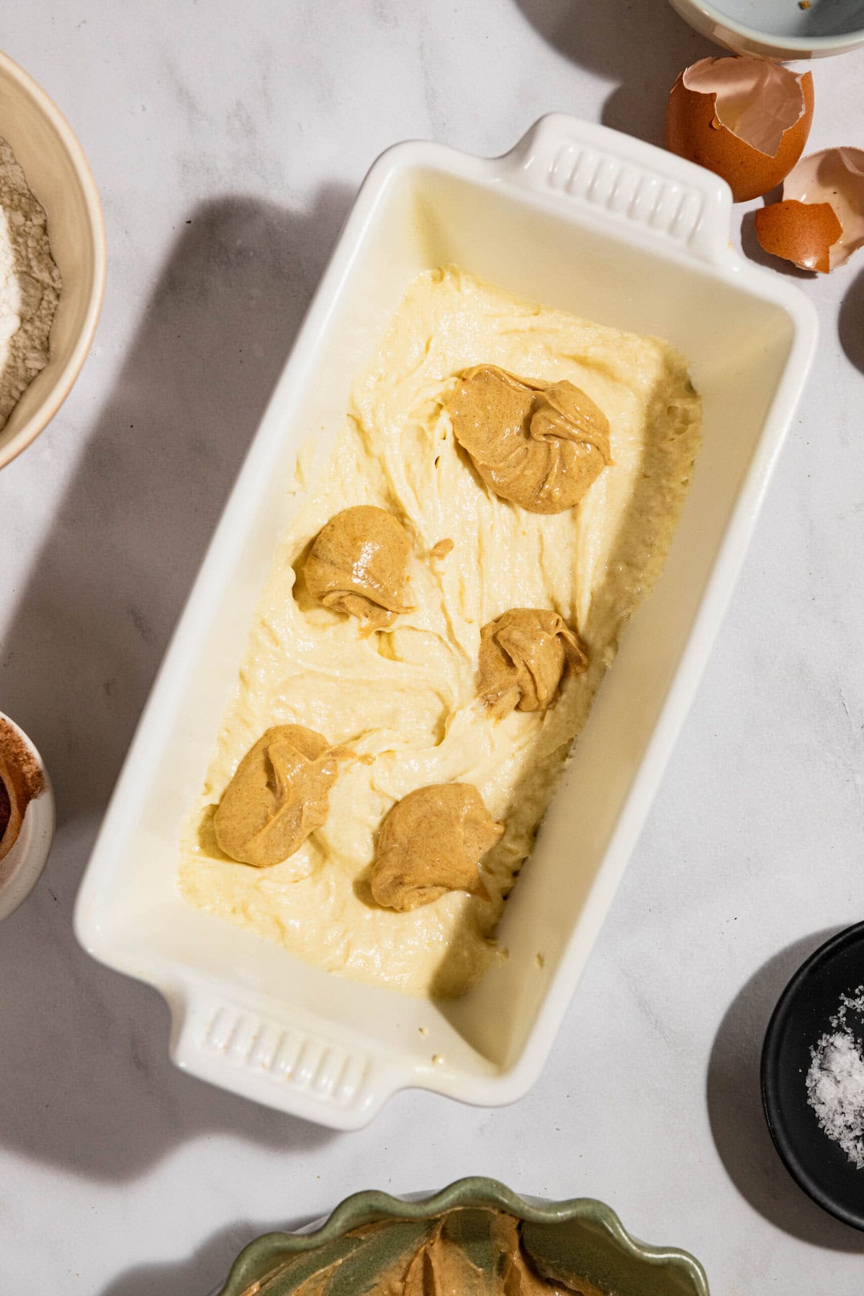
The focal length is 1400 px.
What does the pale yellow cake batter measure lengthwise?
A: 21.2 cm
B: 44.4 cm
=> A
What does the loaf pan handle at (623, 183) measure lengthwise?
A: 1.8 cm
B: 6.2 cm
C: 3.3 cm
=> B
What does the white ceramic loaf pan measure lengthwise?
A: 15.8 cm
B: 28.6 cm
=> B
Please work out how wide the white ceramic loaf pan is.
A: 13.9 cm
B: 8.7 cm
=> A
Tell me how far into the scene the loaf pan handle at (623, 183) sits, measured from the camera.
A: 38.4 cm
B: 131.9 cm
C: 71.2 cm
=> A
